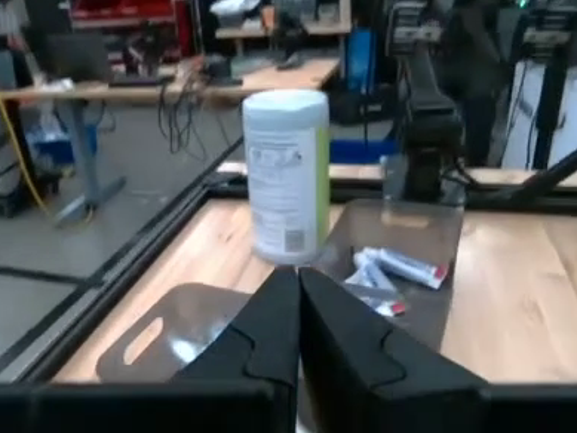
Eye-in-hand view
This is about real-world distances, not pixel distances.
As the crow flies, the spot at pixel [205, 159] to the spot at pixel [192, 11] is one hundred eighty-three centimetres.
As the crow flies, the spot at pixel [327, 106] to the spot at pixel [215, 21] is four hundred forty-five centimetres.
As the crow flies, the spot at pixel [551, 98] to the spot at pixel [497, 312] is one hundred fifty-eight centimetres.
